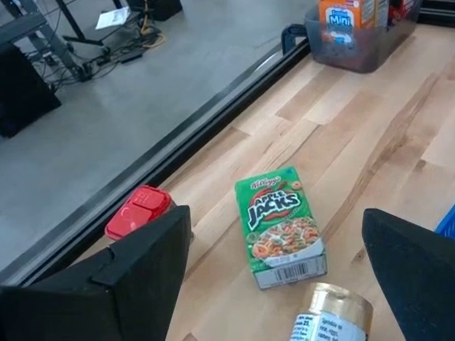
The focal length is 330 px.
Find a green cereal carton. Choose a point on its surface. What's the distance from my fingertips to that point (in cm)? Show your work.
Where the fingertips would meet: at (277, 219), depth ~ 11.0 cm
Green cereal carton: at (286, 247), depth ~ 31.9 cm
Forward = object depth - fingertip depth = 31.9 - 11.0 = 20.9 cm
Right of the fingertips ~ 2.8 cm
Down from the fingertips ~ 6.4 cm
Distance = sqrt(forward**2 + right**2 + down**2) = sqrt(20.9**2 + 2.8**2 + 6.4**2) = 22.0 cm
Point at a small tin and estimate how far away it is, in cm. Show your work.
Pixel: (335, 317)
Edge pixels: (302, 312), (372, 312)
Size in pixels = 372 - 302 = 70 px
Actual size ~ 5.8 cm
Distance from the camera = focal length * actual size / size in pixels = 330 * 5.8 / 70 = 27.3 cm
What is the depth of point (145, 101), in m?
2.51
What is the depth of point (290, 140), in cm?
48.0
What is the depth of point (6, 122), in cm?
248.6
